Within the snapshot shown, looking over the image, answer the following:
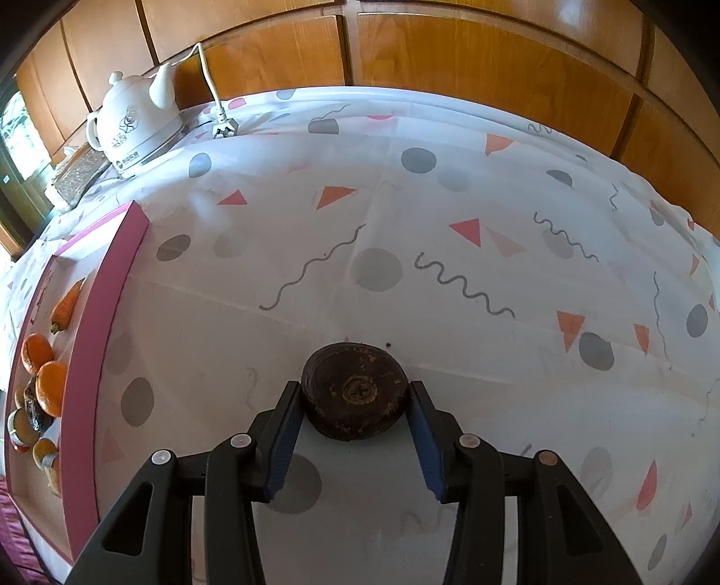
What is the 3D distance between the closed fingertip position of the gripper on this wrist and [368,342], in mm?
25

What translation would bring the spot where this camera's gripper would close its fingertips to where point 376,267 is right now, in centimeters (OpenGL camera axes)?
(1.2, 6.5, -3.4)

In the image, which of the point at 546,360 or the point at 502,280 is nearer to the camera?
the point at 546,360

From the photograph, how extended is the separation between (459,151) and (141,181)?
14.05 inches

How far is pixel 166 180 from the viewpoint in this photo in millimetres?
233

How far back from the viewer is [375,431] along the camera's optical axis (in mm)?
103

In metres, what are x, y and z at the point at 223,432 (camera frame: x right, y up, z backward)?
(-0.064, -0.058, -0.116)

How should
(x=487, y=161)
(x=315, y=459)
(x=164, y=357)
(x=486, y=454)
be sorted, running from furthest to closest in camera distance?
(x=487, y=161) → (x=164, y=357) → (x=315, y=459) → (x=486, y=454)

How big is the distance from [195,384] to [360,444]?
0.092 metres

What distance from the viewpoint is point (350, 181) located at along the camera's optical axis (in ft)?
0.676

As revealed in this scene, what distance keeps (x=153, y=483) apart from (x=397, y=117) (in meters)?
0.288

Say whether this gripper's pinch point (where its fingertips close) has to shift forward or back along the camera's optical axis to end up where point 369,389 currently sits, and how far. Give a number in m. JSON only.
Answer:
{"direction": "back", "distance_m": 0.022}

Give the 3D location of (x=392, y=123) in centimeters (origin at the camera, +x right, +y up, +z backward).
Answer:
(3.5, 17.4, -20.6)

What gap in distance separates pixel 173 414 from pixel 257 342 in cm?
6.4

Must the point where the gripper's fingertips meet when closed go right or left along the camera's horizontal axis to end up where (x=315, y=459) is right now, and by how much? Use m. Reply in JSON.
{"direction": "left", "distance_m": 0.018}

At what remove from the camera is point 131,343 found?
0.141m

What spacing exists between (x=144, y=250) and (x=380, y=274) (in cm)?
19.8

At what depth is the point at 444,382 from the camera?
0.126 meters

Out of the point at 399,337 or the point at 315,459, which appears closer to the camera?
the point at 315,459

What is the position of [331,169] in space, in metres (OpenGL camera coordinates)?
(-0.020, 0.125, -0.216)

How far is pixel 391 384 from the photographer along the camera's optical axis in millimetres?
108

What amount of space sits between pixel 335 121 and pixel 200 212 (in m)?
0.149

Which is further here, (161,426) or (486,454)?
(161,426)

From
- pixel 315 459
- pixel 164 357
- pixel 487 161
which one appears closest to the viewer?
pixel 315 459

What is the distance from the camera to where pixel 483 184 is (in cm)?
19.7

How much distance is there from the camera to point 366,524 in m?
0.094

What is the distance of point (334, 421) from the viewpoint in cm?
10.1
